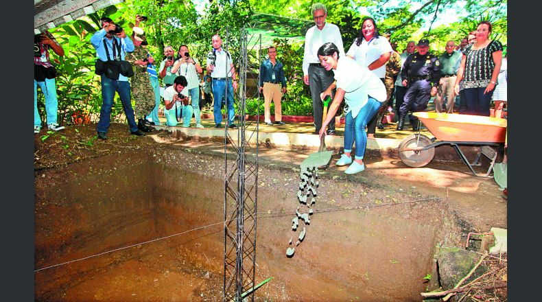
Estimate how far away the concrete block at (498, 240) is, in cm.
233.6
